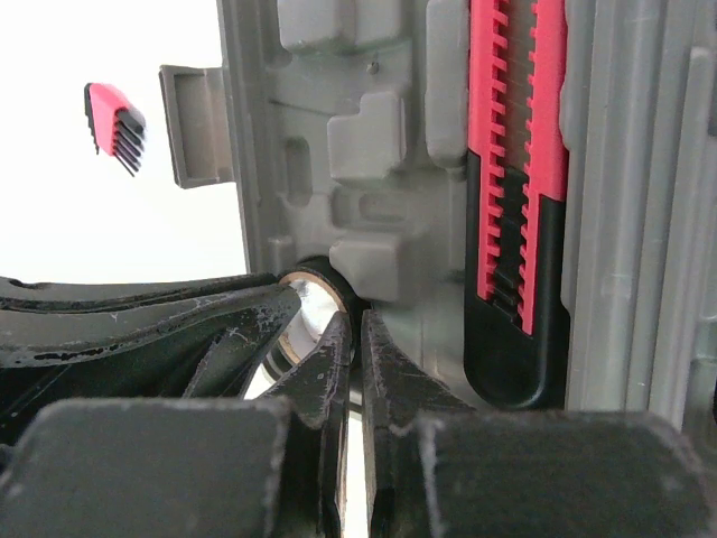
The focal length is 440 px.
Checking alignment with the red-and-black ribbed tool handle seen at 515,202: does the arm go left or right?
right
